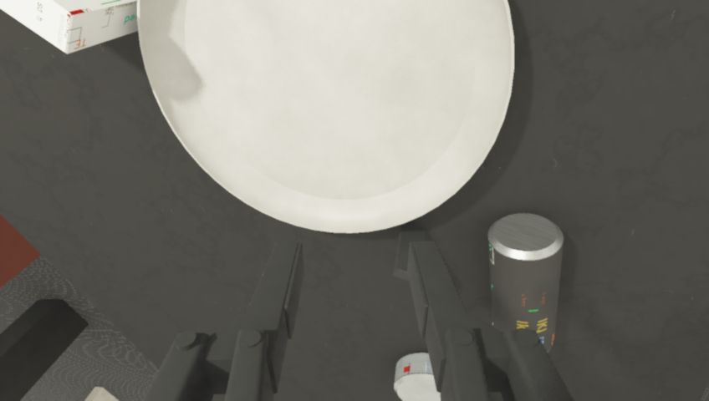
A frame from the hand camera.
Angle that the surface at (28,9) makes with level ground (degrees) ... 0
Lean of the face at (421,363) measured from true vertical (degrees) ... 0
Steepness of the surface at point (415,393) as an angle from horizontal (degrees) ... 0
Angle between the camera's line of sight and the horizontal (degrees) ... 52
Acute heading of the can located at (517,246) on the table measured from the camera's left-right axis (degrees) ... 76
